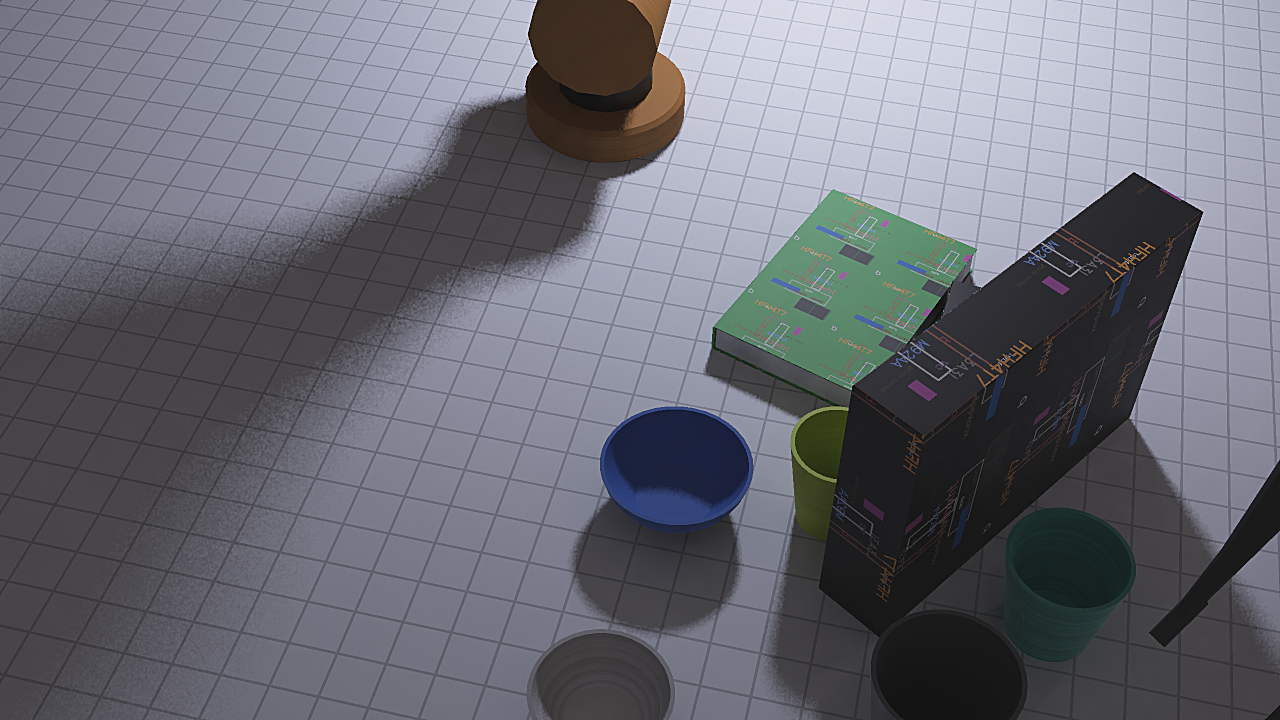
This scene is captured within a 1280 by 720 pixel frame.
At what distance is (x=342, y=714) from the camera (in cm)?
103.7

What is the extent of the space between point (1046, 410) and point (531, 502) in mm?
361

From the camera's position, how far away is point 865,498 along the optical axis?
1.011 meters

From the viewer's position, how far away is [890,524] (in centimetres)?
100.5

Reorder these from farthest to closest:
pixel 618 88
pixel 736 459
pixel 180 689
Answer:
pixel 618 88 → pixel 736 459 → pixel 180 689

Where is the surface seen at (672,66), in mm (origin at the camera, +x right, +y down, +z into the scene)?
(29, -262, 1452)

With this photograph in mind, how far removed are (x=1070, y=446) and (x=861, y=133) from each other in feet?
1.343

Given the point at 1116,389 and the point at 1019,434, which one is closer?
the point at 1019,434

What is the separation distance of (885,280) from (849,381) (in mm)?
115

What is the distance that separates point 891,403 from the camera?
950 mm

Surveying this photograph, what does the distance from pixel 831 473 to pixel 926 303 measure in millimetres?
188

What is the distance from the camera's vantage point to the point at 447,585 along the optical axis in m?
1.107

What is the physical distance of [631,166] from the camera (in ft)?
4.629

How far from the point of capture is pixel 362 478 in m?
1.169

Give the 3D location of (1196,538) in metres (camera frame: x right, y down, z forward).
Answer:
(0.391, 0.126, 1.145)

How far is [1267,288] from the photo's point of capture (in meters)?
1.320

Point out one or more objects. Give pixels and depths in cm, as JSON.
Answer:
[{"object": "bowl", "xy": [676, 468], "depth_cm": 117.5}, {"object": "box", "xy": [1000, 400], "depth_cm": 99.1}]

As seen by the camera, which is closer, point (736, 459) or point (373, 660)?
point (373, 660)
